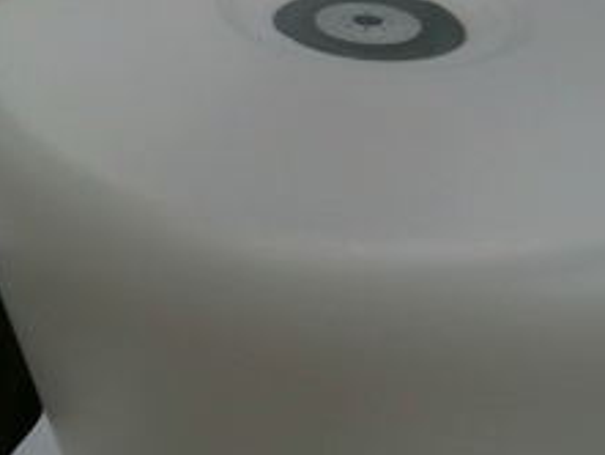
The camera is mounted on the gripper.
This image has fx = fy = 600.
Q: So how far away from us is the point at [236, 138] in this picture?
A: 48 mm from the camera.
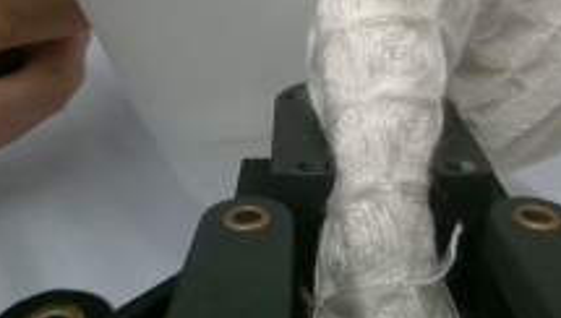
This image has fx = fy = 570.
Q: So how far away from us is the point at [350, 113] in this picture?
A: 80 mm from the camera.
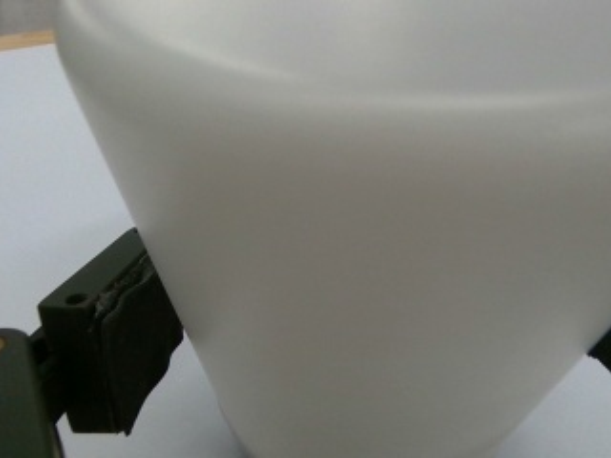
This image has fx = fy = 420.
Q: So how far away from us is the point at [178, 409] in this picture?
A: 133 mm from the camera.
